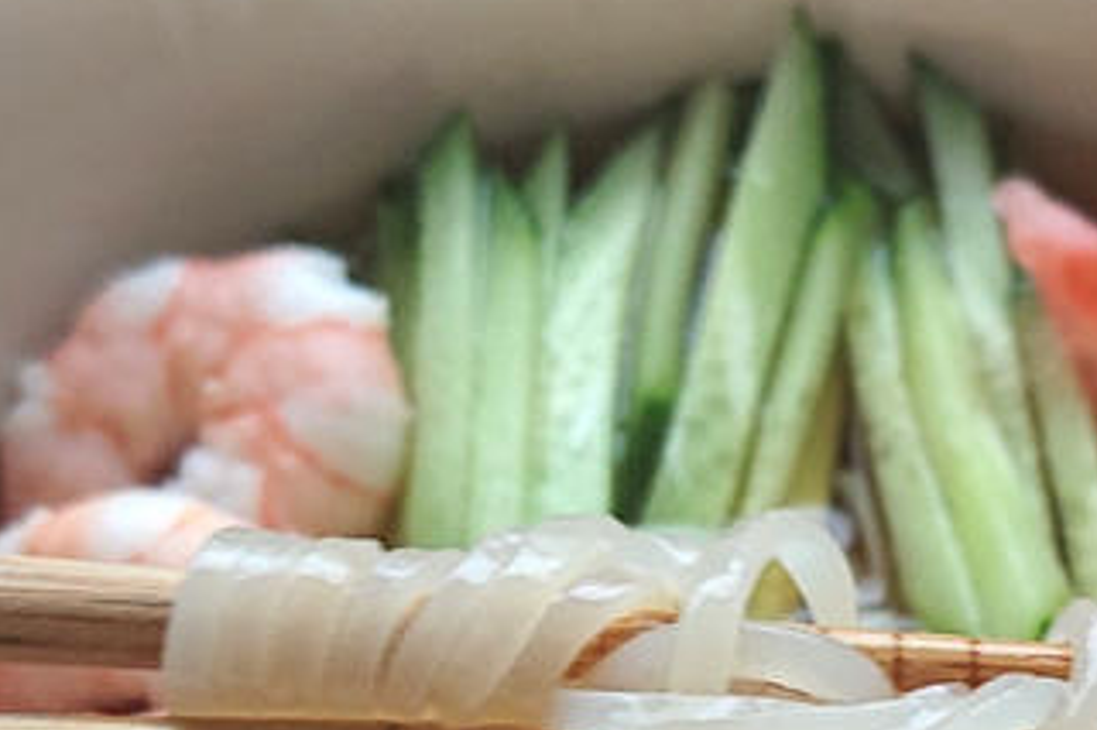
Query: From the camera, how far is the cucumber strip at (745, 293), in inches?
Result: 13.1 inches
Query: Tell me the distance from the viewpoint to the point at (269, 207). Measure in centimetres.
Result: 34.5 centimetres
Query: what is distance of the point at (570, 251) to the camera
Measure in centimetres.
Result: 34.1 centimetres
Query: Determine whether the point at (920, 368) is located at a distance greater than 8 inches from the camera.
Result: yes
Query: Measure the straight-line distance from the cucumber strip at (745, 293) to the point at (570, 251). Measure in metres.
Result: 0.020 metres
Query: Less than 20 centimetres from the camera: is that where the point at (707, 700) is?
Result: no
